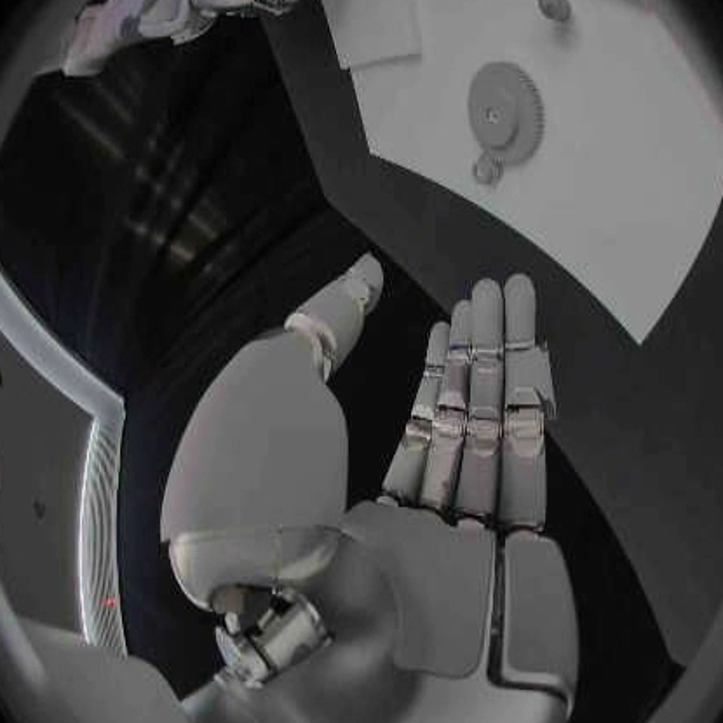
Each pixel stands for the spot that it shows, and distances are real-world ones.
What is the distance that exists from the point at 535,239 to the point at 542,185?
39 millimetres

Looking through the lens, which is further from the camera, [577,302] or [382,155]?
[382,155]

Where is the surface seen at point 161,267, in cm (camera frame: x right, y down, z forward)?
(-147.7, -56.2, 135.9)

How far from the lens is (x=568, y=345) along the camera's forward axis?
0.528ft

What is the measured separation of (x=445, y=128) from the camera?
0.16 metres

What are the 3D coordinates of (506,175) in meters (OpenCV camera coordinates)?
(0.105, -0.110, 0.136)

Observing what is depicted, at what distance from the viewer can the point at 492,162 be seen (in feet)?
0.43

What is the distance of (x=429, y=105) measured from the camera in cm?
15.7

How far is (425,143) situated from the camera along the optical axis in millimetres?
194

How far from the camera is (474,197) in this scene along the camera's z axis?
0.18 m

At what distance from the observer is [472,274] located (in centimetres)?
25.2

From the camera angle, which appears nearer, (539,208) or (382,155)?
(539,208)

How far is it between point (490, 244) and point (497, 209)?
0.04 m

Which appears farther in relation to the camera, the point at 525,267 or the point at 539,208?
the point at 525,267

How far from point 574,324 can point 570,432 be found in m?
0.11

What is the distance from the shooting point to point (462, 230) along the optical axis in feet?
0.75

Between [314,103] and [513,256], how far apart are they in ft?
1.38
